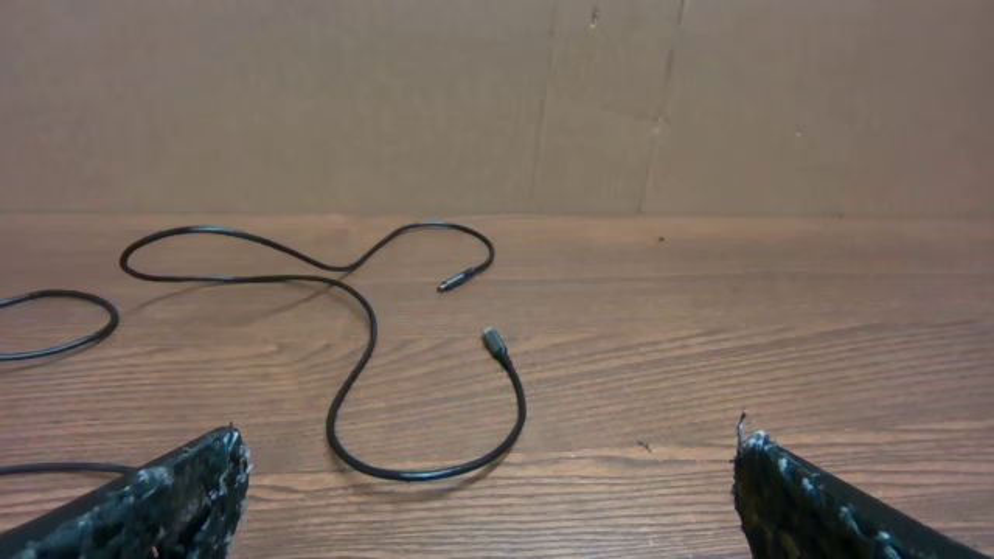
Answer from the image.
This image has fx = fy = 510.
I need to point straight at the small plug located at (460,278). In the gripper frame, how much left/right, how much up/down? Left: 1.4 in / down: 5.4 in
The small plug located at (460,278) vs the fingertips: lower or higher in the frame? Higher
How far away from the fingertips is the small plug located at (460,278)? Around 15.3 in
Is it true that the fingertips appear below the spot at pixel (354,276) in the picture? Yes
